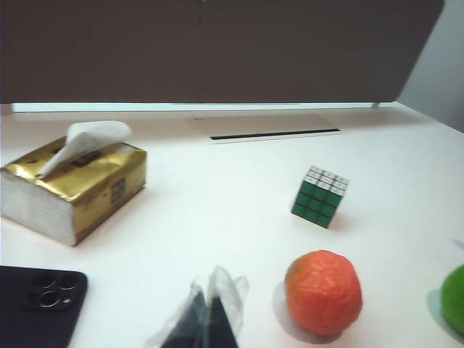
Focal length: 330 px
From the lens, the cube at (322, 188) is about 44 cm away.
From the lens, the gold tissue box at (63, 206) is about 32 cm away.
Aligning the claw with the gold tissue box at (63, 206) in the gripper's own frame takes 16 cm to the left and 10 cm down.
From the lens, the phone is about 27 cm away.
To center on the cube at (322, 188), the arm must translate right.
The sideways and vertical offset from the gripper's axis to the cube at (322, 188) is 12 cm to the right and 15 cm down.
